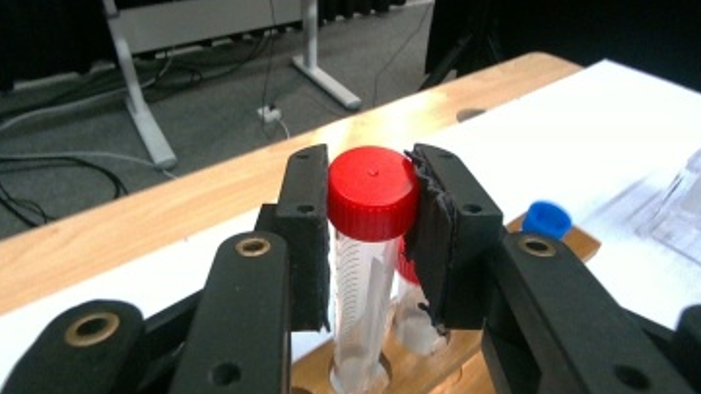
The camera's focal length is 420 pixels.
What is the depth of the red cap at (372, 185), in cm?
9.0
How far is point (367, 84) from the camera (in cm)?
184.7
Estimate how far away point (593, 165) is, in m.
0.39
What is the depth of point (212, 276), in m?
0.06
